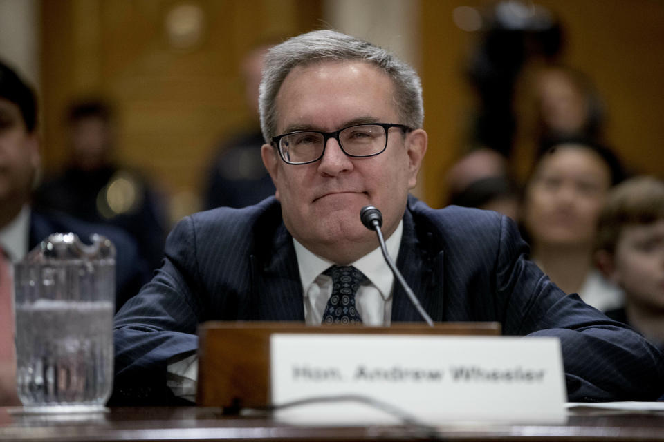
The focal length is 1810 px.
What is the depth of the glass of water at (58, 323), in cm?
271.3
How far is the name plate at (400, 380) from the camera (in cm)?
241.8
